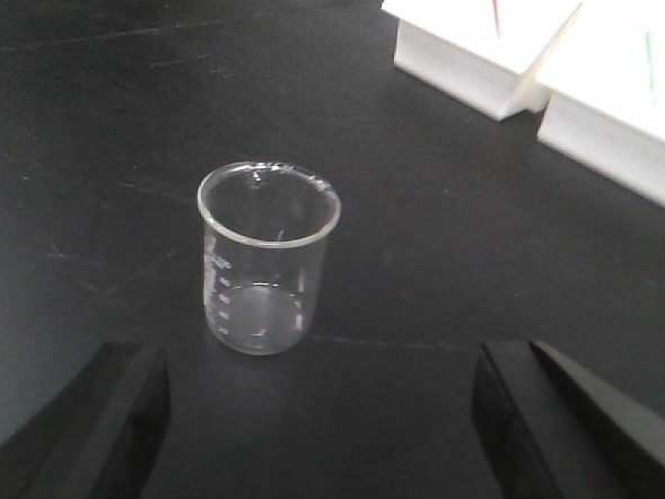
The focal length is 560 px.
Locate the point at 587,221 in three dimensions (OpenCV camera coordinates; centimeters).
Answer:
(17.5, -1.9, 39.0)

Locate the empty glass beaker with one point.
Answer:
(268, 259)

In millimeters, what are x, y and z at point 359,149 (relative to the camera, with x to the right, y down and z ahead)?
(20, -75, 417)

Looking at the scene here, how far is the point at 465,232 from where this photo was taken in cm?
36.1

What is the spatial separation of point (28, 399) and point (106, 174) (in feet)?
0.52

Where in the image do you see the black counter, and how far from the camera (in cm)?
[98, 117], 39.2 cm

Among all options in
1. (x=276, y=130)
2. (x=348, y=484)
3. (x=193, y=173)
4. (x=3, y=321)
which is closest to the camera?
(x=348, y=484)

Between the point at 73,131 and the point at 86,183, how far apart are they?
0.06 m

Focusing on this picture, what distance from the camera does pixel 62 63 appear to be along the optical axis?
44.3cm

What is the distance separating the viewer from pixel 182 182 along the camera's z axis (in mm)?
351

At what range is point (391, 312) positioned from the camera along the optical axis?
0.30 metres

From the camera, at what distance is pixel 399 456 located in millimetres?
238

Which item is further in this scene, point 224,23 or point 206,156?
point 224,23

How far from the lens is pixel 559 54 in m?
0.43

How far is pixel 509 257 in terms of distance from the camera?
34.8 cm

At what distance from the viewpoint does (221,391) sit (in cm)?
24.5

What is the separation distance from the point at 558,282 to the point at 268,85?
0.924 ft

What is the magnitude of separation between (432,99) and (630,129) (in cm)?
16.1

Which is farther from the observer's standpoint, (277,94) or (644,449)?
(277,94)
